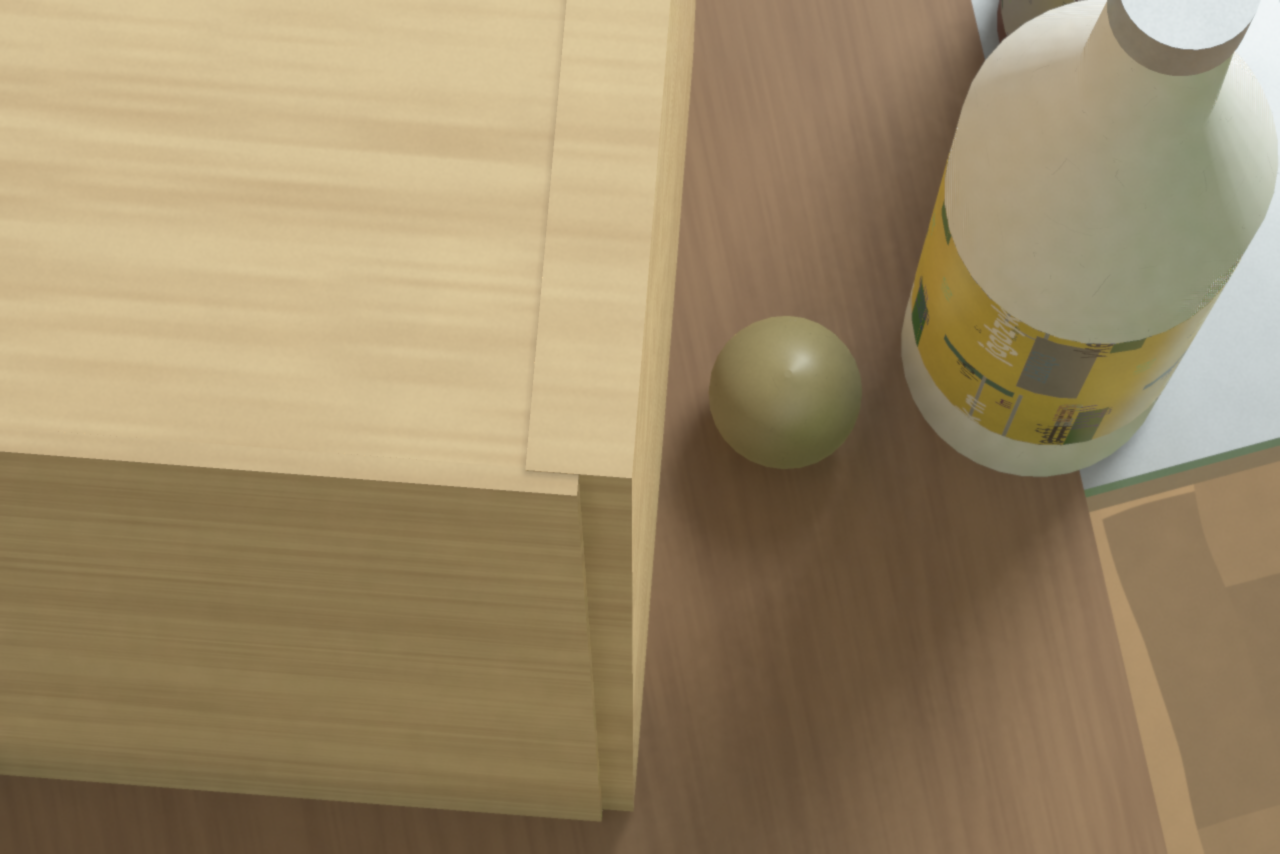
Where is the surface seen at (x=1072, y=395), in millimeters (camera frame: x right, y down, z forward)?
(112, -8, 935)

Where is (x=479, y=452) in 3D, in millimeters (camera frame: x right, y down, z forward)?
(-26, 4, 590)

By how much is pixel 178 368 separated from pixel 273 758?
1.154 ft

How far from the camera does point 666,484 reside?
102.9 cm

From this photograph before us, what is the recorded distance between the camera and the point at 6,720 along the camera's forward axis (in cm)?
90.2

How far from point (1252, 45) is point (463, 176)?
50.8 centimetres

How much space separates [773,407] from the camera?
992 mm

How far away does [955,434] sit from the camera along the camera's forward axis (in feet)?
3.337

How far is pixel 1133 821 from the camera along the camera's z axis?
1007mm

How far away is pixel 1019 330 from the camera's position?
2.927ft

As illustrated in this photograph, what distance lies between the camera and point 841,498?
3.373ft

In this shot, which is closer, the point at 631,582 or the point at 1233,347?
the point at 631,582

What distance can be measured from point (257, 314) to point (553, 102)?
0.061 metres

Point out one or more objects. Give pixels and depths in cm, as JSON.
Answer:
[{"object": "bottle", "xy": [1086, 227], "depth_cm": 82.9}]

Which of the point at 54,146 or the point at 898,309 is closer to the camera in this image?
the point at 54,146

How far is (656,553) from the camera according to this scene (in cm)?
102.4

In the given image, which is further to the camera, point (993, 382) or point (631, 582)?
point (993, 382)

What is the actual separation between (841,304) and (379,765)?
20.7 centimetres
